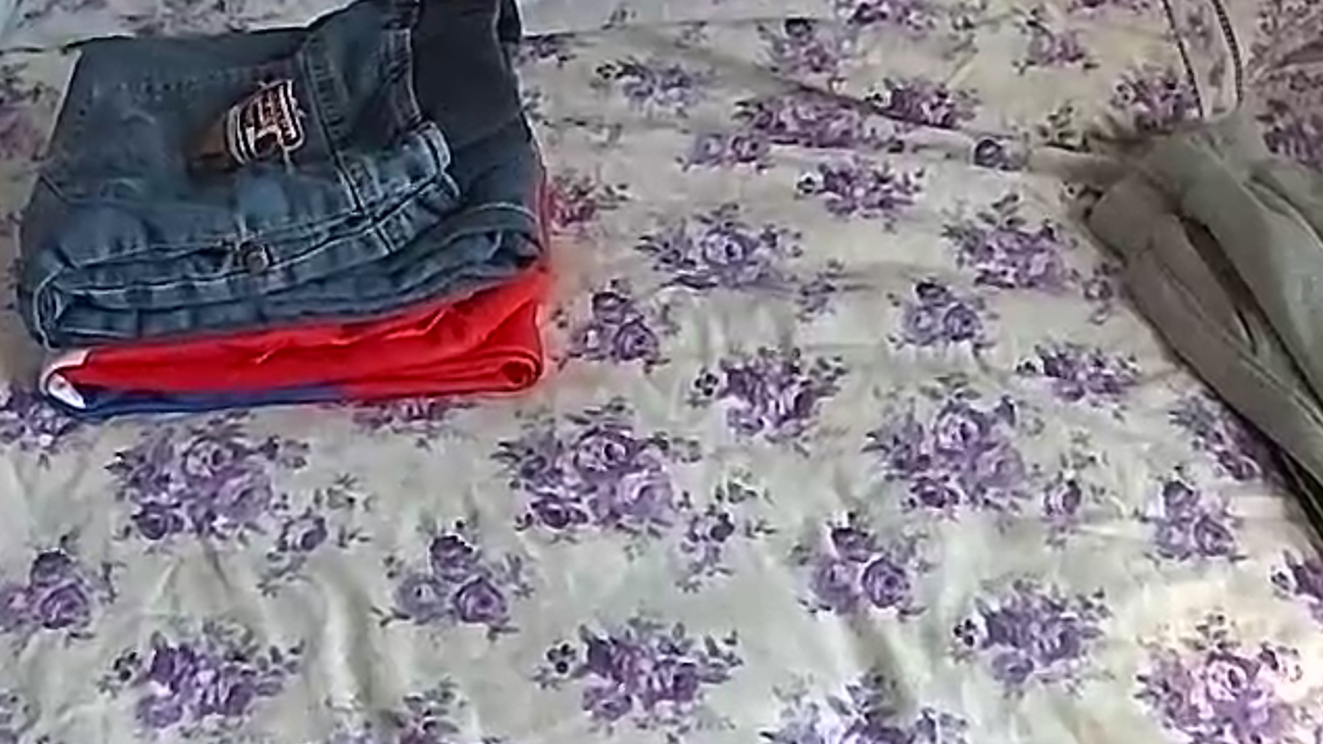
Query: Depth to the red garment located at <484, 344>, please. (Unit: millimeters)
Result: 562
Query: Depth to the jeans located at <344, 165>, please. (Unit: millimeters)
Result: 518
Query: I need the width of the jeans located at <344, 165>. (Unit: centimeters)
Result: 22.2
